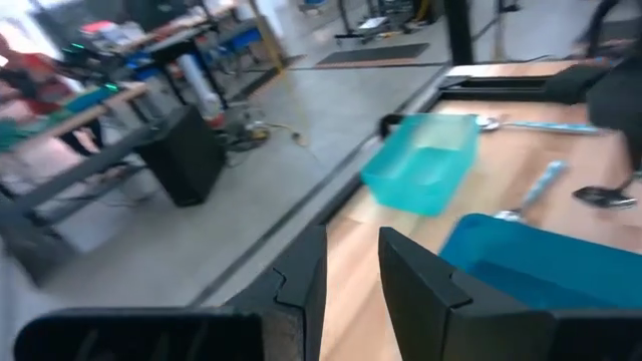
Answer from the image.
What lateral offset separates the blue tray at (558,271) from the gripper's fingertips in millimeters?
=> Just about 226 mm right.
From this vantage point, how far off is the blue tray at (558,271) in millimeters?
=> Its depth is about 325 mm.
Based on the wrist camera, what up or down move of the end effector aligns it with the blue tray at (558,271) in millimeters?
=> 139 mm down relative to the gripper axis.
